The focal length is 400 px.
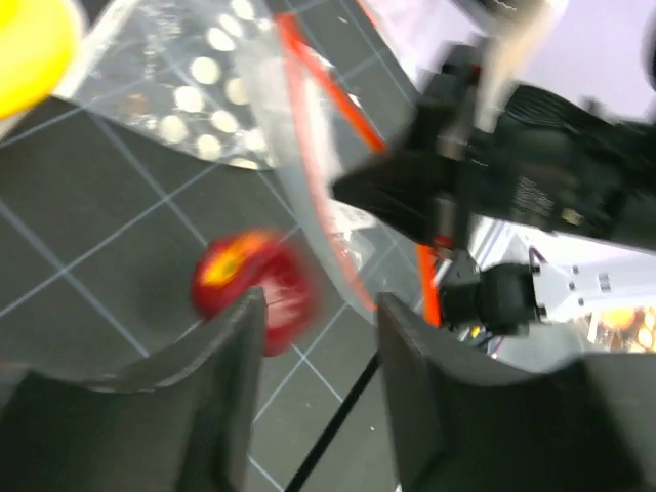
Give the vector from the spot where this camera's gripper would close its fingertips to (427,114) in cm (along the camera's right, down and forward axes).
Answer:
(4.7, -7.8, 2.9)

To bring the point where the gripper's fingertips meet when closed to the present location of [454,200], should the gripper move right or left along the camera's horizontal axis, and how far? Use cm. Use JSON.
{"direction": "right", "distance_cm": 6.5}

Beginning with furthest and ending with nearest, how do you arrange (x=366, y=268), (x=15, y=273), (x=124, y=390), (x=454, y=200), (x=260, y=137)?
(x=366, y=268) → (x=260, y=137) → (x=15, y=273) → (x=454, y=200) → (x=124, y=390)

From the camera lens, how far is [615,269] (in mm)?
407

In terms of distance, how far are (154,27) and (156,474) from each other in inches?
18.20

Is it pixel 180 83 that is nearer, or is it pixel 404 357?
pixel 404 357

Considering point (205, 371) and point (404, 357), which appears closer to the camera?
point (205, 371)

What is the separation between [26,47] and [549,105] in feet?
0.89

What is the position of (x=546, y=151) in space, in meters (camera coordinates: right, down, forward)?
(0.095, -0.042, 0.175)

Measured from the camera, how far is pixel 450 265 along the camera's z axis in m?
0.60

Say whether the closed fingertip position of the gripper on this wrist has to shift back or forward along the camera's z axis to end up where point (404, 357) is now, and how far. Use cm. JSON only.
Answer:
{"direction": "back", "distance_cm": 5.2}

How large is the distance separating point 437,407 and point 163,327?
340 mm

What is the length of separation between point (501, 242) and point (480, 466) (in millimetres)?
695

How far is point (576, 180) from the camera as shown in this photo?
17.1 cm

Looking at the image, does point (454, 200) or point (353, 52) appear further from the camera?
point (353, 52)

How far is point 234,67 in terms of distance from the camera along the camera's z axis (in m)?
0.45

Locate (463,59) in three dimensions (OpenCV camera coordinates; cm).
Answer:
(6.2, -8.6, 18.3)

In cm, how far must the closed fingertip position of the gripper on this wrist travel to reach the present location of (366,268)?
37.0

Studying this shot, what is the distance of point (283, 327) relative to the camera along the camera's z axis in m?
0.29

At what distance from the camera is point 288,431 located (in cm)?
40.8

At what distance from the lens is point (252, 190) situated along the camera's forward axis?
1.461ft

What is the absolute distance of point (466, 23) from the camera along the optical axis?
2.044ft

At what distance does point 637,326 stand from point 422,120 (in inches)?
33.24

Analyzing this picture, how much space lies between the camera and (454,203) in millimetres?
199

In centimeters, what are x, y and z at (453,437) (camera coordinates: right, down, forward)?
(1.9, 2.9, 6.2)

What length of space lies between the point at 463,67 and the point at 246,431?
0.561ft

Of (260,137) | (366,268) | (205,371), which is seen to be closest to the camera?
(205,371)
